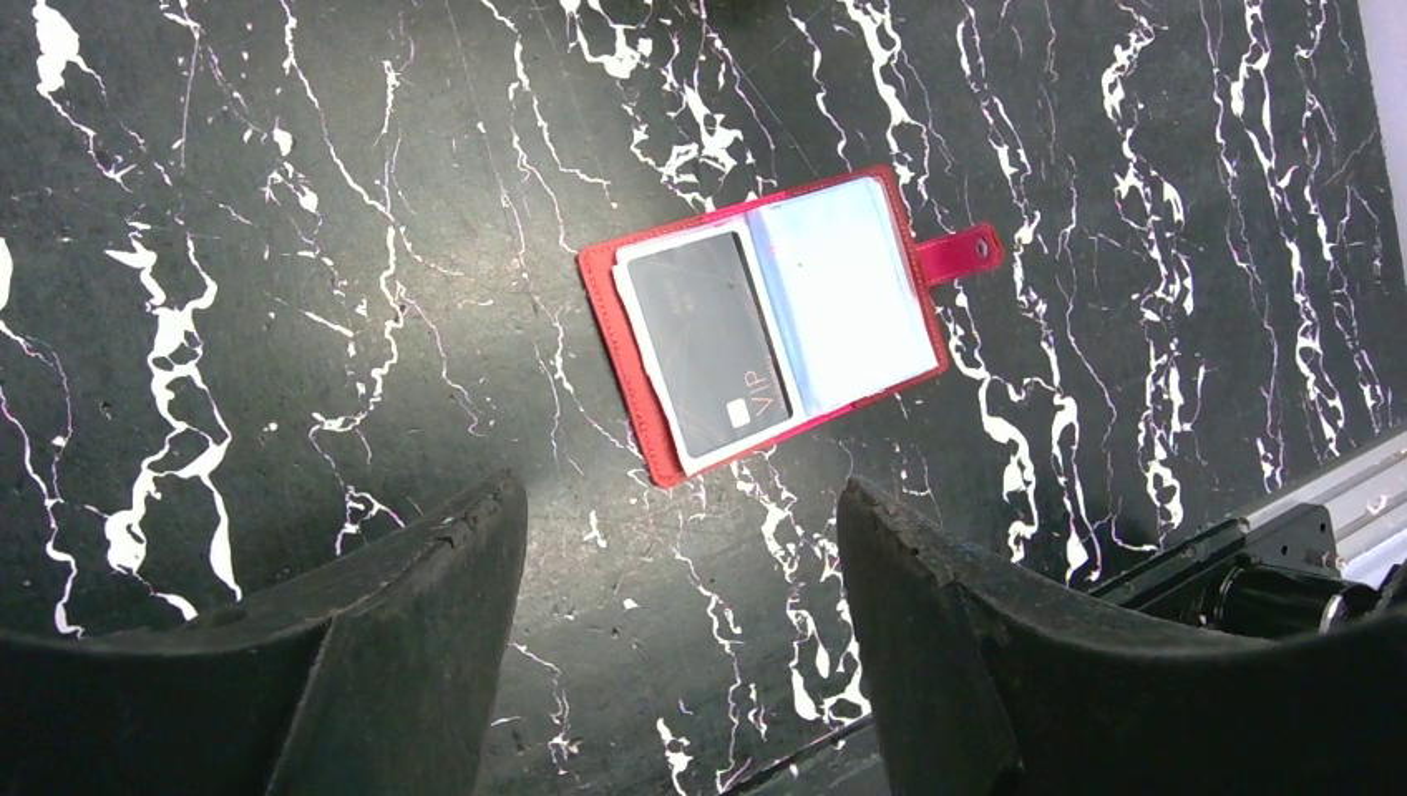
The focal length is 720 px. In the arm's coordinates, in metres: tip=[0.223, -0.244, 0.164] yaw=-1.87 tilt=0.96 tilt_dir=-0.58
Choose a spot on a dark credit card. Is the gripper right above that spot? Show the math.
Dark credit card: at (696, 291)
Spot straight below the gripper: (547, 459)
Gap right in the image ≈ 0.060 m
Gap up in the image ≈ 0.070 m
Image right, in the arm's axes = (cos(yaw), sin(yaw)) = (cos(-1.87), sin(-1.87)) = (-0.295, -0.956)
Image up, in the arm's axes = (-sin(yaw), cos(yaw)) = (0.956, -0.295)
Move = gap right × image right + gap up × image up = 0.060 × (-0.295, -0.956) + 0.070 × (0.956, -0.295) = (0.049, -0.078) m
New position = tip + move = (0.223, -0.244) + (0.049, -0.078) = (0.272, -0.322) m
Length of the move = √(0.049² + (-0.078)²) = 0.092 m
Lined up (within 0.02 m)? 0.092 ≥ 0.02, so no
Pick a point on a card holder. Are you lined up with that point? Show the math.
Card holder: at (759, 302)
Spot straight below the gripper: (547, 459)
Gap right in the image ≈ 0.088 m
Gap up in the image ≈ 0.066 m
Image right, in the arm's axes = (cos(yaw), sin(yaw)) = (cos(-1.87), sin(-1.87)) = (-0.295, -0.956)
Image up, in the arm's axes = (-sin(yaw), cos(yaw)) = (0.956, -0.295)
Move = gap right × image right + gap up × image up = 0.088 × (-0.295, -0.956) + 0.066 × (0.956, -0.295) = (0.037, -0.104) m
New position = tip + move = (0.223, -0.244) + (0.037, -0.104) = (0.260, -0.348) m
Length of the move = √(0.037² + (-0.104)²) = 0.110 m
Lined up (within 0.02 m)? 0.110 ≥ 0.02, so no
